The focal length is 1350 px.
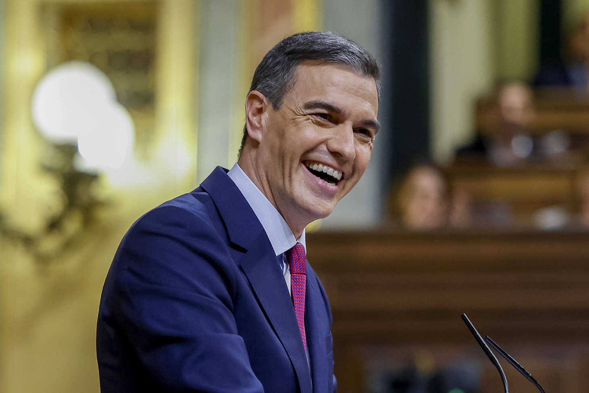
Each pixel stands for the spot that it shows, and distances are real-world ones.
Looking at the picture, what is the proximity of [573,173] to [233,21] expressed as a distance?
2.80 meters

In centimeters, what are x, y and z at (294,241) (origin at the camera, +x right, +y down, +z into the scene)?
(0, 8, 253)

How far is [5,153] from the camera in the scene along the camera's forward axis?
8055 millimetres

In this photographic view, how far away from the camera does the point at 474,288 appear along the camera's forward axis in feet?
19.8

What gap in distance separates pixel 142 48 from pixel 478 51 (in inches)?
409

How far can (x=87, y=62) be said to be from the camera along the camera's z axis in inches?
334

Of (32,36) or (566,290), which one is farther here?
(32,36)

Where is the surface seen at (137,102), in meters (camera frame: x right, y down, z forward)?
(-0.98, -0.58, 8.40)

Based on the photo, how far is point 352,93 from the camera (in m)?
2.38

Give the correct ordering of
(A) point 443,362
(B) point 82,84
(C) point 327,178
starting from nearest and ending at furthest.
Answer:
(C) point 327,178
(A) point 443,362
(B) point 82,84

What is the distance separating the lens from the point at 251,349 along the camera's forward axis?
2.15m

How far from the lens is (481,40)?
18.7m

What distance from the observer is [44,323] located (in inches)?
320

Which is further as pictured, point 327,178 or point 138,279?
point 327,178

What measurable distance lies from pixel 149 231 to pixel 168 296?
168 millimetres

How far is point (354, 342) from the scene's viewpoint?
597 cm

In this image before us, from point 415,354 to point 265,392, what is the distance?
3787 mm

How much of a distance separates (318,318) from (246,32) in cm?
609

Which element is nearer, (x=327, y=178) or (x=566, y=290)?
(x=327, y=178)

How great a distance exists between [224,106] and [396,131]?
363cm

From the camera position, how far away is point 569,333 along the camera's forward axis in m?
5.86

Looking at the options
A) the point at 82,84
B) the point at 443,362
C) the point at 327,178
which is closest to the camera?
the point at 327,178

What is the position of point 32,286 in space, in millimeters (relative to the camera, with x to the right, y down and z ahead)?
(-1579, 540, 8109)
